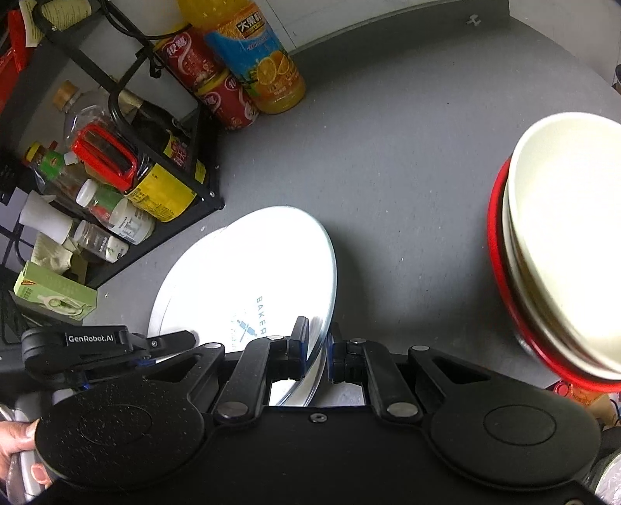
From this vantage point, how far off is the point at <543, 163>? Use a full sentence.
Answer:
From where the picture was taken, the point at <543, 163> is about 12.1 cm away.
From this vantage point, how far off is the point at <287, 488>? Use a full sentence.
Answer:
From where the picture was taken, the point at <287, 488> is about 3.6 cm away.
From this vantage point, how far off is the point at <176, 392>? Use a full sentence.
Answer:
From where the picture was taken, the point at <176, 392> is about 5.8 cm away.
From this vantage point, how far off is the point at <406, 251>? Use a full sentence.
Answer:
From where the picture was taken, the point at <406, 251> is about 23.2 cm away.
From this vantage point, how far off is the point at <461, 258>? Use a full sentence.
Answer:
From where the picture was taken, the point at <461, 258> is about 21.1 cm away.
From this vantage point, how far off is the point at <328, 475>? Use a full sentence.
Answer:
From where the picture was taken, the point at <328, 475> is about 3.9 cm away.
